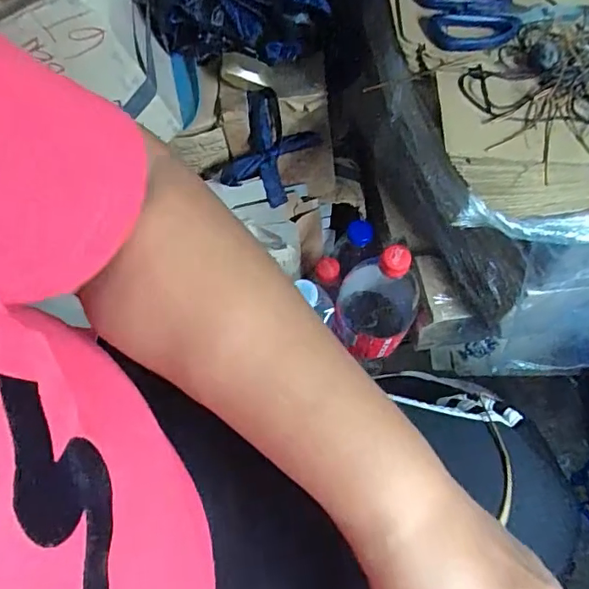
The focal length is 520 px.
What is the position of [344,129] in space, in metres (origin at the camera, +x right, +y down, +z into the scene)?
(0.060, -0.200, 0.623)

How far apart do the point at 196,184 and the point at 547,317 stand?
1.474ft

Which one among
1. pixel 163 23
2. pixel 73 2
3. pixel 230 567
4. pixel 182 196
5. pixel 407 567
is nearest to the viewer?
pixel 407 567

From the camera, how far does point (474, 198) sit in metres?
0.381

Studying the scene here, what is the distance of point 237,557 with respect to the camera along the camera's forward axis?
314 millimetres

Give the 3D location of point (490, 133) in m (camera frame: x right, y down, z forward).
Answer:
(0.144, -0.119, 0.375)

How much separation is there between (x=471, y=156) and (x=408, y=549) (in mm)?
271

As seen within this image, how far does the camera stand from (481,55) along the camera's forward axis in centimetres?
40.3

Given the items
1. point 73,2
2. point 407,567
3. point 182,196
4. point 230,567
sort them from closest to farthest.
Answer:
point 407,567, point 182,196, point 230,567, point 73,2

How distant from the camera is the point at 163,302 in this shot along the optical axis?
0.770 ft

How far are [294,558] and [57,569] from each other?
19.7cm

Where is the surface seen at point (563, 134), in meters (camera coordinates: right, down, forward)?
(0.200, -0.119, 0.377)

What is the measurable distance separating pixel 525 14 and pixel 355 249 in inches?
12.45

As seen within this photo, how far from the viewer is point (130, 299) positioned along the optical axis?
0.237m

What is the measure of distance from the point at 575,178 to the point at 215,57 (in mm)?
360

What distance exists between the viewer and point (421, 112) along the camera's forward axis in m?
0.412

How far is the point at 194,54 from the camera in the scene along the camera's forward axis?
53.2cm

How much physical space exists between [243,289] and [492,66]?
11.78 inches

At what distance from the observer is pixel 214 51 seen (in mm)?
525

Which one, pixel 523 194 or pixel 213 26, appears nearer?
pixel 523 194

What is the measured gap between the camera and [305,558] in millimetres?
313

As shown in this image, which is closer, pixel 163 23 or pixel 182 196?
pixel 182 196
